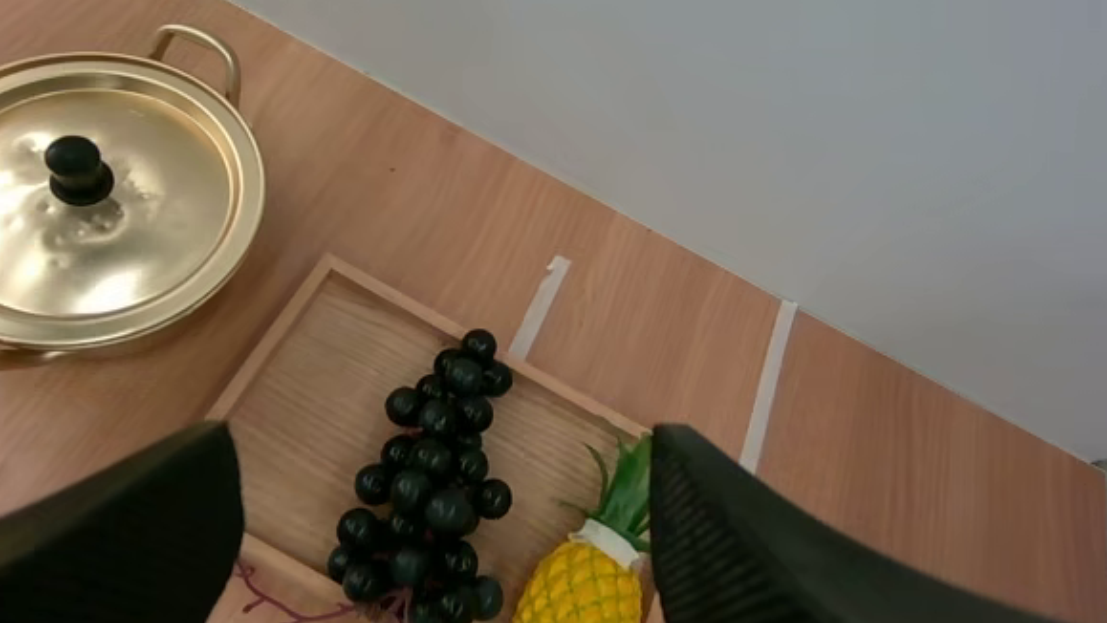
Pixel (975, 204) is 0.156 m above the table.
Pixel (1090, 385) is 0.073 m above the table.
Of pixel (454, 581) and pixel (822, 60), pixel (454, 581) is lower.
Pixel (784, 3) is 0.207 m above the table.
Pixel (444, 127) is 0.000 m above the table.
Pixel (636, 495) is 0.067 m above the table.
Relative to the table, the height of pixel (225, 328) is 0.000 m.
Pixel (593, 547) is 0.055 m above the table.
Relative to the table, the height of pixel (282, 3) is 0.026 m.
